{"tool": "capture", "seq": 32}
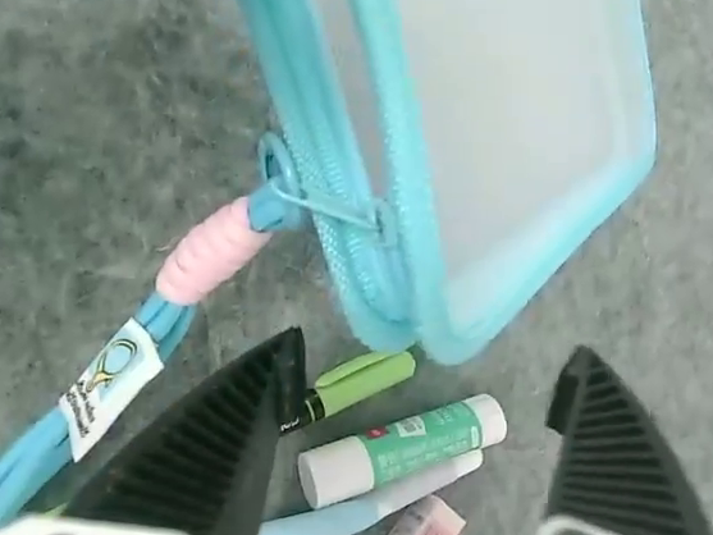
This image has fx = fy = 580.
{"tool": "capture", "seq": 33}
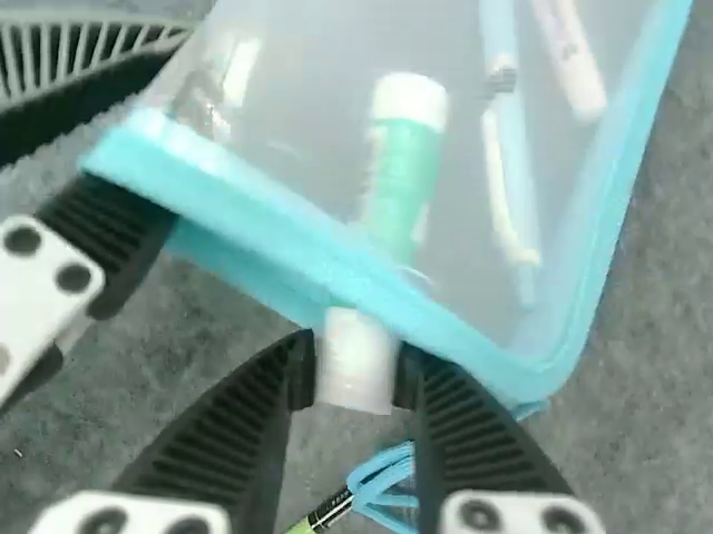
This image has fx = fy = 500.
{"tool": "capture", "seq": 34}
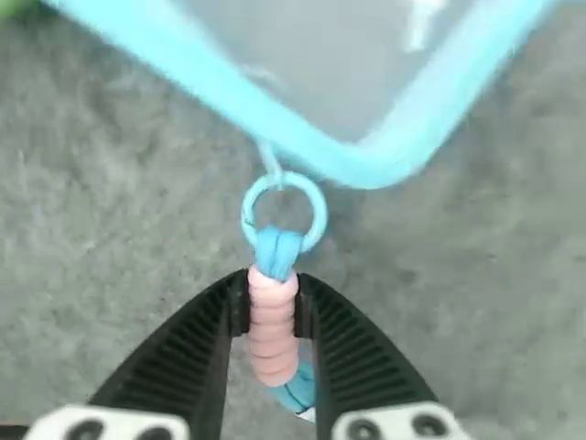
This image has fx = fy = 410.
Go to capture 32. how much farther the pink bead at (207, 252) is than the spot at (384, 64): 3.4 cm
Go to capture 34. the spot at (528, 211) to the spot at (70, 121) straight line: 17.0 cm
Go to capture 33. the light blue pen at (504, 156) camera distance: 19.6 cm
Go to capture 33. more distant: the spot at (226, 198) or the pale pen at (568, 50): The pale pen at (568, 50)
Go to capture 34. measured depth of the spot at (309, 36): 13.4 cm
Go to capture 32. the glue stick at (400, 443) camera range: 20.9 cm
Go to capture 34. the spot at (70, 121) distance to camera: 13.8 cm
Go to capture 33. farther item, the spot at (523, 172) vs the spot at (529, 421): The spot at (529, 421)
